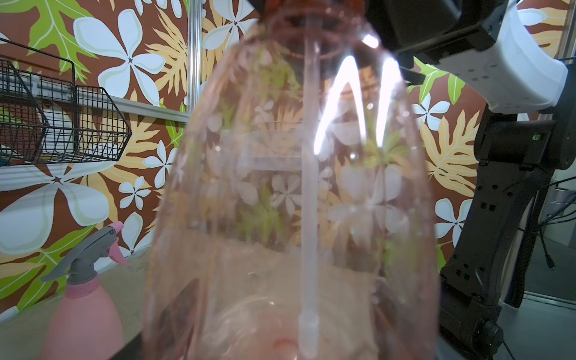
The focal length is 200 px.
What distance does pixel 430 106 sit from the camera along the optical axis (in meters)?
0.56

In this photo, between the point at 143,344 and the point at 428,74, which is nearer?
the point at 143,344

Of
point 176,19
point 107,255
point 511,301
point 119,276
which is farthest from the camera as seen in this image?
point 176,19

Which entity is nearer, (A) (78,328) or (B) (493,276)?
(A) (78,328)

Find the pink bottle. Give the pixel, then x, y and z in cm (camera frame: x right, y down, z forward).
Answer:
(84,311), at (-24.8, 15.3, 24.6)

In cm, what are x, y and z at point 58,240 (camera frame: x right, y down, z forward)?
(-49.5, 12.7, 43.6)

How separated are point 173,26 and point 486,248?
91.7 centimetres

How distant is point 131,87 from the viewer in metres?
0.54

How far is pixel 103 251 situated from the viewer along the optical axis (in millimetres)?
272

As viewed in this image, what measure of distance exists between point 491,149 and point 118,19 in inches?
31.95

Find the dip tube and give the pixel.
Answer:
[308, 187]

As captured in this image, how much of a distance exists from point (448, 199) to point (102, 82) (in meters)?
0.94

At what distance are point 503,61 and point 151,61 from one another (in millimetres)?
745

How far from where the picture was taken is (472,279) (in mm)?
307

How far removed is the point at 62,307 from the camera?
241 mm

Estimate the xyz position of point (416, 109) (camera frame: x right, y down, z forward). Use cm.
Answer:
(36.4, -18.1, 56.4)

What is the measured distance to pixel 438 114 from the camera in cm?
55.3

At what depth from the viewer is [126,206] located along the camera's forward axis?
57.1 centimetres

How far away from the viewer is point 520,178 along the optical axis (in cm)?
28.4
